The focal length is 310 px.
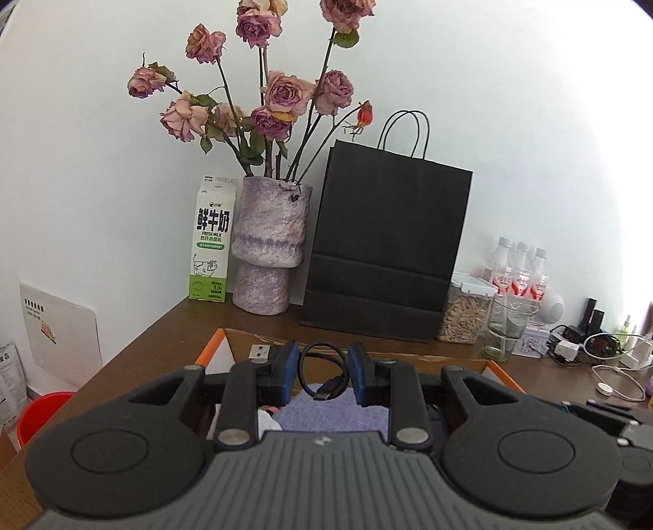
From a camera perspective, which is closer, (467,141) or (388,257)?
(388,257)

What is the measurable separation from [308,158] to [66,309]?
0.818m

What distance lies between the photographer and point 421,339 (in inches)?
21.31

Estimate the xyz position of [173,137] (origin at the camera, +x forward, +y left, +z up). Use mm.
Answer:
(567, 334, 300)

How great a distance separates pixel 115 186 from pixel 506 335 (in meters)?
0.910

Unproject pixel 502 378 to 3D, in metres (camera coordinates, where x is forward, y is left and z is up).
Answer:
(0.300, -0.210, -0.125)

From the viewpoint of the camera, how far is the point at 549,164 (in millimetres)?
568

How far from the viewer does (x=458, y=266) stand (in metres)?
0.629

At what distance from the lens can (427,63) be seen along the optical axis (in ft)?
1.720

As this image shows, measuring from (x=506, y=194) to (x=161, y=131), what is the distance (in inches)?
31.26

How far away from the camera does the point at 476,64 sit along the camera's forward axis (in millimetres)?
518

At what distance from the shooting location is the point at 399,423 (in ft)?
0.212

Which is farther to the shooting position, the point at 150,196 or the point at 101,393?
the point at 150,196

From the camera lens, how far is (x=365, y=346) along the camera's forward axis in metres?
0.499

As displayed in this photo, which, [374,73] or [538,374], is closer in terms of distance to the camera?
[538,374]

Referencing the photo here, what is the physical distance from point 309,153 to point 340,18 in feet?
0.964

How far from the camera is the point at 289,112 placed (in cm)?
38.5

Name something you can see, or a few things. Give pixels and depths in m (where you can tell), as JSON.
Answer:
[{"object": "black paper bag", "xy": [387, 252], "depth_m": 0.513}, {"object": "milk carton", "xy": [212, 244], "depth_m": 0.527}, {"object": "purple cloth", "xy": [327, 411], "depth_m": 0.220}, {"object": "open cardboard box", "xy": [456, 358]}, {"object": "coiled black USB cable", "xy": [327, 375]}]
